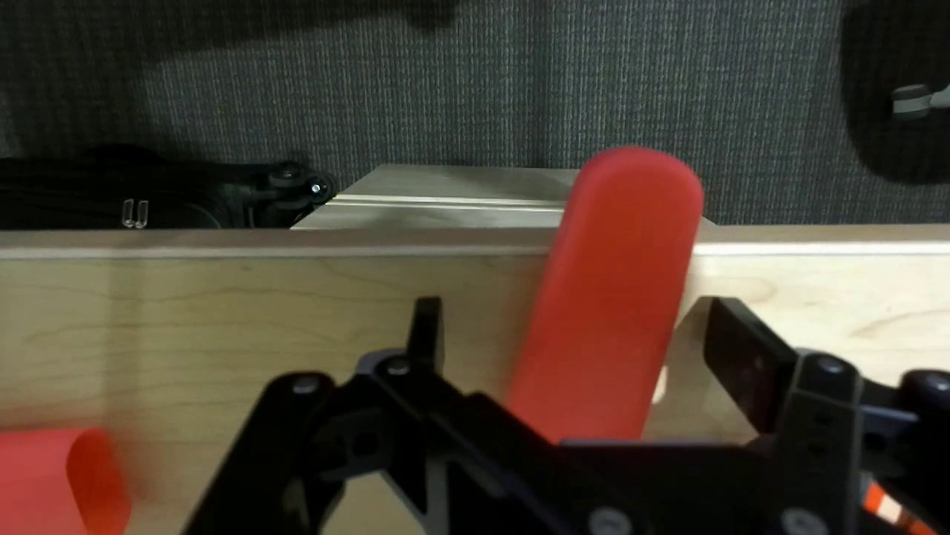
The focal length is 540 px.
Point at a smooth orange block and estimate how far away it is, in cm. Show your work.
Location: (608, 298)
Edge pixels: (542, 278), (676, 317)
Size in pixels = √((676 − 542)² + (317 − 278)²) = 140 px
Actual size ≈ 3.9 cm
Distance = focal length × actual size / size in pixels = 540 × 3.9 / 140 = 15.0 cm
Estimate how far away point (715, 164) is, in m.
0.929
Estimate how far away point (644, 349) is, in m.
0.156
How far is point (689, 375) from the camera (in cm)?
17.5
